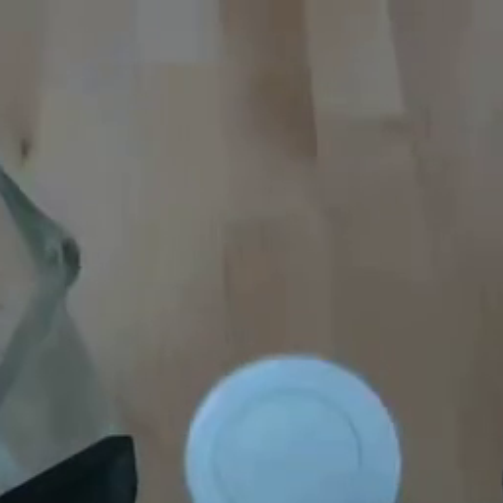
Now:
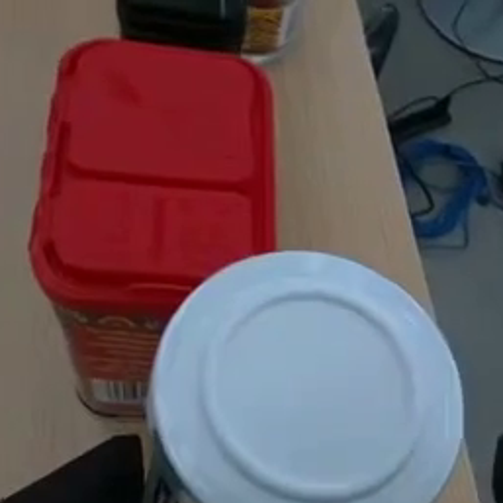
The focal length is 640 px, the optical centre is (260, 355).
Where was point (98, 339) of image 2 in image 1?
out of view
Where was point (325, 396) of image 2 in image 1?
moved
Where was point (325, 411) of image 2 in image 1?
moved
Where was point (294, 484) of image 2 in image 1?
moved
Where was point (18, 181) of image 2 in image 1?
out of view
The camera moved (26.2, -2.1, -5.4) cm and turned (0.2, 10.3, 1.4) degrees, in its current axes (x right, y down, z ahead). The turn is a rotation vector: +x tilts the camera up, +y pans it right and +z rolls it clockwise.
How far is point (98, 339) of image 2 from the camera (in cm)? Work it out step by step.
In image 1: out of view, so can't triangulate
Estimated depth ≈ 13.7 cm
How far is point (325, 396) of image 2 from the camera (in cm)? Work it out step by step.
In image 1: it moved, so can't triangulate
Estimated depth ≈ 9.0 cm
